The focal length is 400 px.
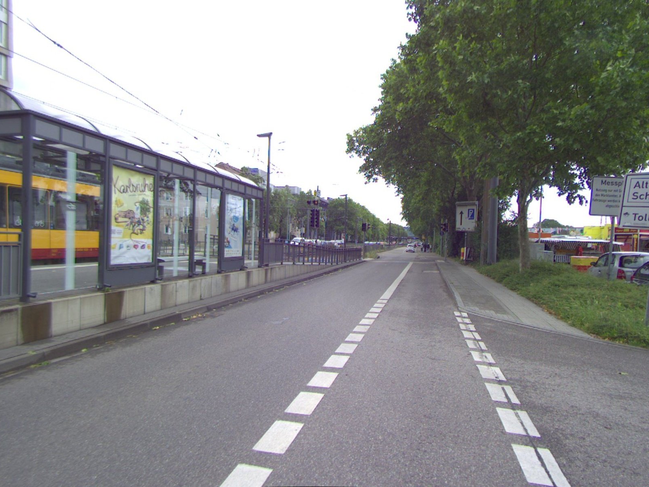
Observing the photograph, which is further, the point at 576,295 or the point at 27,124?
the point at 576,295

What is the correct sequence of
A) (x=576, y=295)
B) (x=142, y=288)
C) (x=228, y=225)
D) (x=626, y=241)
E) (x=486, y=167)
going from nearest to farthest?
(x=142, y=288) → (x=576, y=295) → (x=228, y=225) → (x=486, y=167) → (x=626, y=241)

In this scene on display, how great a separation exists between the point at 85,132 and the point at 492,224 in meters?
20.8

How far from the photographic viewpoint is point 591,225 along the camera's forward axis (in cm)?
6622

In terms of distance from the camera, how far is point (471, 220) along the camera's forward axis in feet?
92.1

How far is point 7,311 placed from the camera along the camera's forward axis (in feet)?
16.6

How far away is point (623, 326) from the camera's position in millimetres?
7267

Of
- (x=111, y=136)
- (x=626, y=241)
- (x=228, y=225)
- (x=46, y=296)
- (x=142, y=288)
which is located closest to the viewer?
(x=46, y=296)

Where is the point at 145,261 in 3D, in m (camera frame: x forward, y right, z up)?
(7.92, -3.60, -0.35)

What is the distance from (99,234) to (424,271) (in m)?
15.6

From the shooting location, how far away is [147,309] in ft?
25.5

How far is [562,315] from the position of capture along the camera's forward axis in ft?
28.5

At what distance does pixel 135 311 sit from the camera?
7.45 m

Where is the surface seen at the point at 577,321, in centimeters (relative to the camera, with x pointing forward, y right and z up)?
(809, 502, -149)

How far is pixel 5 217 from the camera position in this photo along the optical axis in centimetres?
1273

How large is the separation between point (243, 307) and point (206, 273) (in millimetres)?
1686

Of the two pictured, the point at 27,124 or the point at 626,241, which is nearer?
the point at 27,124

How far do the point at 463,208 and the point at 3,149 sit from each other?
2653 cm

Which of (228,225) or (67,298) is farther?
(228,225)

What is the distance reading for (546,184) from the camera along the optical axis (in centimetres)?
1996

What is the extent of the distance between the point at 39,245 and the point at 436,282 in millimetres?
14297

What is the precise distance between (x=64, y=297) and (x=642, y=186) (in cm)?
1006

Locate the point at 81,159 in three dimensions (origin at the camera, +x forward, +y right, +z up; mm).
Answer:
(8438, -5228, 1726)
